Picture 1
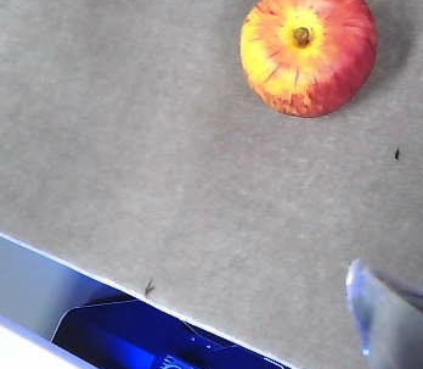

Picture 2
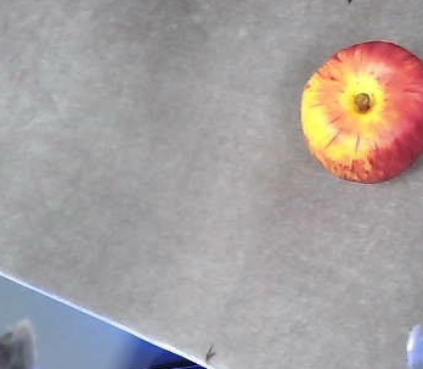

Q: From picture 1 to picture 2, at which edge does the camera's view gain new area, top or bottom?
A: top
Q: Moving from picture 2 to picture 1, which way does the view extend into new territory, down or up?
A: down
